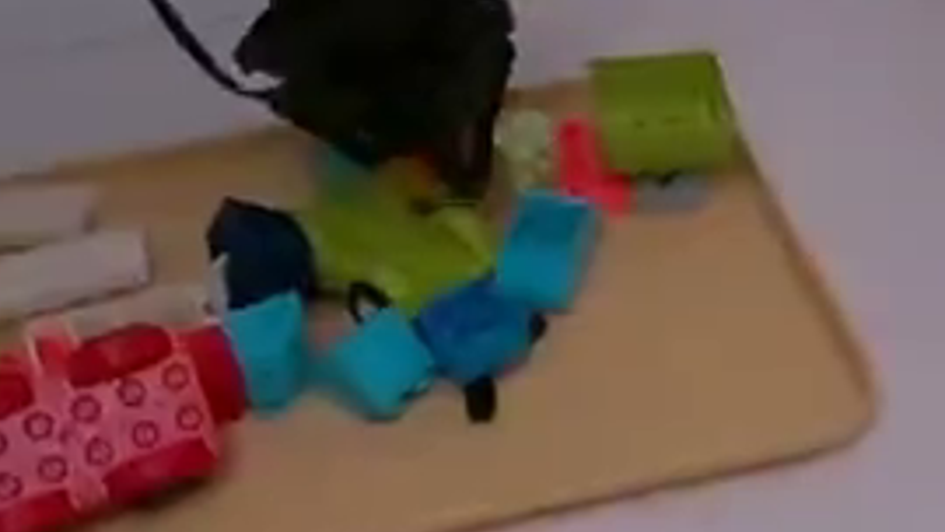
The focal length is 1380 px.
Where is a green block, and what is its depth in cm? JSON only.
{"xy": [659, 103], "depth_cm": 63.5}
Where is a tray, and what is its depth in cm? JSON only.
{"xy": [708, 358], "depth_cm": 55.5}
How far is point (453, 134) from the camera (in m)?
0.56
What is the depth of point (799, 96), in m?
0.72
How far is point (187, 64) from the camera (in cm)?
75.5
